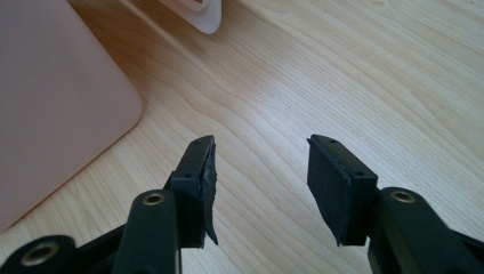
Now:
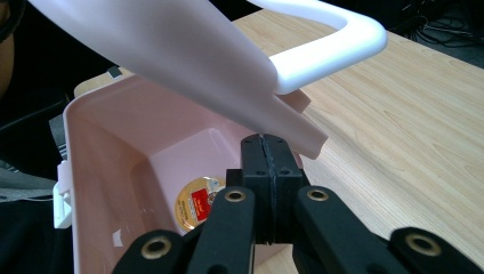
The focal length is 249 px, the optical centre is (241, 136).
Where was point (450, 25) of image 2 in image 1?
out of view
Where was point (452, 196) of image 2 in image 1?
[339, 30]
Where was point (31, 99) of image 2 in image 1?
out of view
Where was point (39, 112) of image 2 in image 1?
out of view
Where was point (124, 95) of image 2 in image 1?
out of view
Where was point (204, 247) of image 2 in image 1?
on the gripper
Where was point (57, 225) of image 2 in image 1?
out of view
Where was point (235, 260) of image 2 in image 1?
on the gripper
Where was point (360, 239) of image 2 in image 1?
on the gripper
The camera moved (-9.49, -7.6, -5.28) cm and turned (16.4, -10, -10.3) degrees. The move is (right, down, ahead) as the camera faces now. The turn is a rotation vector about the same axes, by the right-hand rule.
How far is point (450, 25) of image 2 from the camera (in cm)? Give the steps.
Match in image 1: out of view, so can't triangulate
Estimated depth ≈ 158.5 cm
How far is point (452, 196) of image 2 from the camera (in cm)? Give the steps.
Match in image 1: (339, 30)
Lens distortion: small
Corrected for the turn = (339, 30) rotated by (-16.4, 10, 10.3) degrees = (396, 124)
Shift in y = 124 − 196 = -72 px
Pixels from centre = 124 − 136 = -12 px
Depth = (focal length × move down − pixels from centre × move ahead) / shift = (249 × (-7.6) − (-12) × (-5.28)) / (-72) = (-1892.4 − 63.36) / (-72) = -1955.76 / (-72) = 27.2 cm
